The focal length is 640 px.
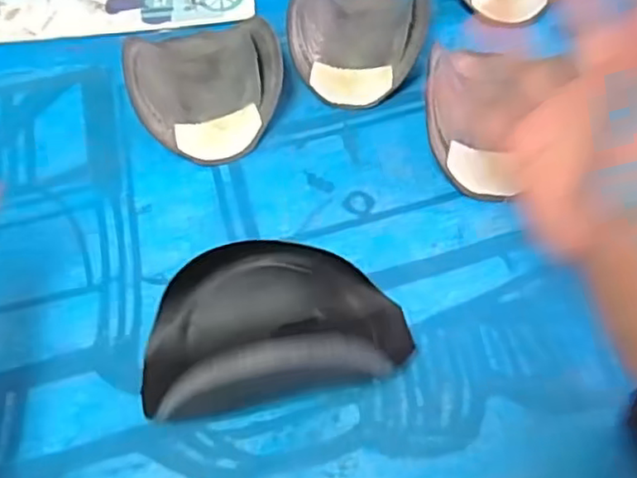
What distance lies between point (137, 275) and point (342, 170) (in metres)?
0.16

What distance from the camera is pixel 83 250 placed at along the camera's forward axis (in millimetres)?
435

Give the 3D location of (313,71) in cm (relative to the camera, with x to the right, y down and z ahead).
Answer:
(-0.4, -13.2, 50.4)

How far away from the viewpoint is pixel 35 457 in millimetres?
354

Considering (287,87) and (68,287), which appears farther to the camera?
(287,87)

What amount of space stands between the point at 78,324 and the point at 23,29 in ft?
1.06

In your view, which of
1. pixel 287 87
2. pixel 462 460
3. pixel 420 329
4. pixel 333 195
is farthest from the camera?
pixel 287 87

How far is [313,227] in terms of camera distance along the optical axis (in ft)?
1.43

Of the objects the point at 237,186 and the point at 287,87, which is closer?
the point at 237,186

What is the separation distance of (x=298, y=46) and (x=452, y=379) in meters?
0.28

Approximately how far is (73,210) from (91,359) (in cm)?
12.1

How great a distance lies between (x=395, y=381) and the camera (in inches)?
14.46

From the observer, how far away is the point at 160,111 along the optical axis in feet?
1.56

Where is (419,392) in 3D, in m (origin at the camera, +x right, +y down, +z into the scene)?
(0.058, 0.087, 0.363)

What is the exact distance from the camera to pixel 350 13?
555 mm

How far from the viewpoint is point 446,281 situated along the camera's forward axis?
411mm

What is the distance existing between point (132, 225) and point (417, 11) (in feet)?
0.90

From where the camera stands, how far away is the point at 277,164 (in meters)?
0.47

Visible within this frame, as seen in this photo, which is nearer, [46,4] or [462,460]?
[462,460]

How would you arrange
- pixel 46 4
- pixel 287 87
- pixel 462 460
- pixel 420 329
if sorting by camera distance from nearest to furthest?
pixel 462 460 < pixel 420 329 < pixel 287 87 < pixel 46 4

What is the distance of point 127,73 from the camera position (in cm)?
47.2

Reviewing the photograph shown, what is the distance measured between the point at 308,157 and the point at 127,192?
135 mm

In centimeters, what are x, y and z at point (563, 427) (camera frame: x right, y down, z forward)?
(13.3, 10.2, 34.6)
